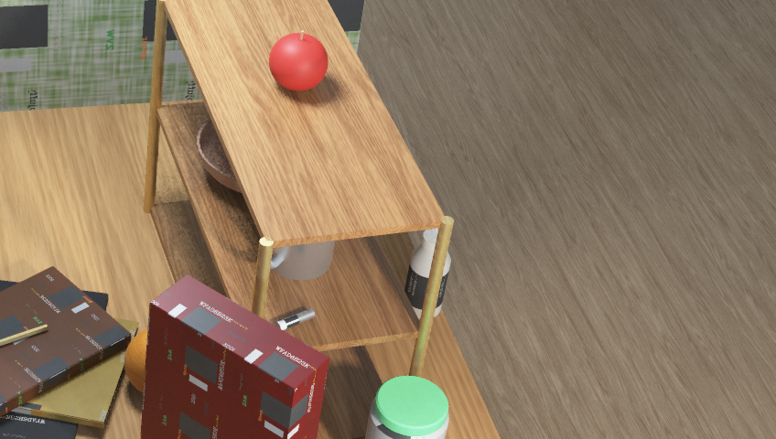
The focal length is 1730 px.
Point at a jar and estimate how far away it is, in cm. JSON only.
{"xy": [408, 410], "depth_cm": 179.4}
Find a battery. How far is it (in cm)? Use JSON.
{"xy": [296, 319], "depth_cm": 180.3}
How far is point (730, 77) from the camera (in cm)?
380.1
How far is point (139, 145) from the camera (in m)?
2.266
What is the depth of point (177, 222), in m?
2.145
